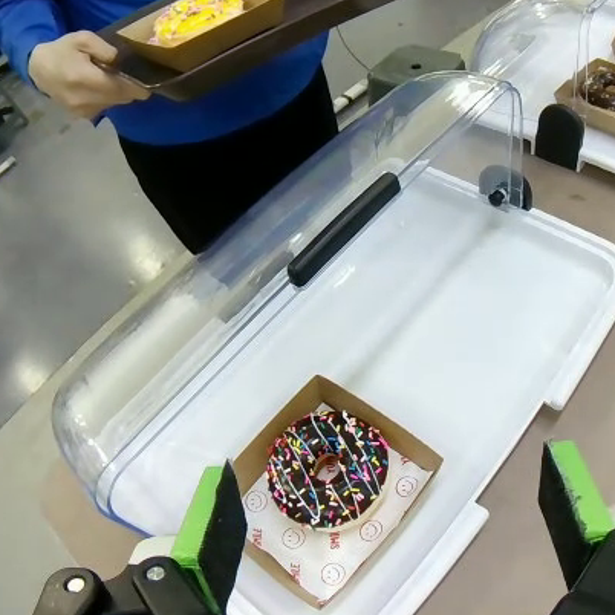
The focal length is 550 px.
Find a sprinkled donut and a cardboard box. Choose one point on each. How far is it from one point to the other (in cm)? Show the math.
Sprinkled donut: at (328, 461), depth ≈ 39.7 cm
Cardboard box: at (320, 389), depth ≈ 44.7 cm
Offset in the image plane ≈ 4.7 cm
Depth offset = 44.7 − 39.7 = 5.0 cm
Total distance = √(offset in the image plane² + depth offset²) = √(4.7² + 5.0²) = 6.9 cm
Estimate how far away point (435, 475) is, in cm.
41.3
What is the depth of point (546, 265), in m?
0.517
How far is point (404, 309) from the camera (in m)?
0.512
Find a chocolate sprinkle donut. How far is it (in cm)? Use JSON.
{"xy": [609, 89], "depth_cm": 63.1}
